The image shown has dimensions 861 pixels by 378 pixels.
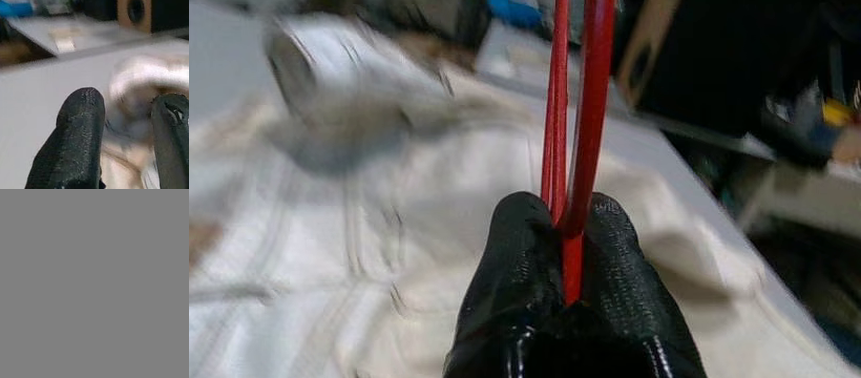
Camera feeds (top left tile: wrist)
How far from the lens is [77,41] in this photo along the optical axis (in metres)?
0.843

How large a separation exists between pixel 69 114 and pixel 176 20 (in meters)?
0.916

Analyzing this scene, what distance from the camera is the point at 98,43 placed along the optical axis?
823mm

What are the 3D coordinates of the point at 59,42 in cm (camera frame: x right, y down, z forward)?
(-10.6, -15.7, 84.4)

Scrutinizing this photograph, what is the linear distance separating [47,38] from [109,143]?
2.085 feet

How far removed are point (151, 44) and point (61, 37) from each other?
28.9 centimetres

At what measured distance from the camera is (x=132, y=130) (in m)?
0.324

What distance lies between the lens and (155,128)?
9.2 cm

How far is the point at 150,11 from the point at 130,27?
4.90 inches

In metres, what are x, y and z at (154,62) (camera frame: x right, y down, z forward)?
(0.060, -0.032, 0.274)

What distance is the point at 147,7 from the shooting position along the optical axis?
34.33 inches

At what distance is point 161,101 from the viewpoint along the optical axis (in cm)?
8.7

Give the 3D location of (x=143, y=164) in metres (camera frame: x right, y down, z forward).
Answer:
(0.048, 0.069, 0.274)

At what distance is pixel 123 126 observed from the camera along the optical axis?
1.072 feet

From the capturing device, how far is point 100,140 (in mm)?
74

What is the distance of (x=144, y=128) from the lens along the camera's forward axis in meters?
0.323

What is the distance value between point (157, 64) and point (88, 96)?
0.192m

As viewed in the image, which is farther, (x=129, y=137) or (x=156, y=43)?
(x=156, y=43)

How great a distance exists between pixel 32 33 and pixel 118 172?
2.525 ft

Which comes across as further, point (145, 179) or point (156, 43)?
point (156, 43)
